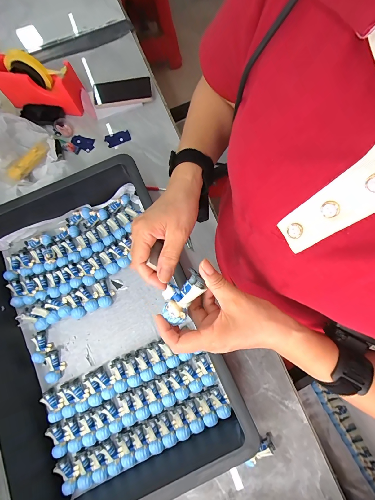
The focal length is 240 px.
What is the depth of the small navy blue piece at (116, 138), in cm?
60.9
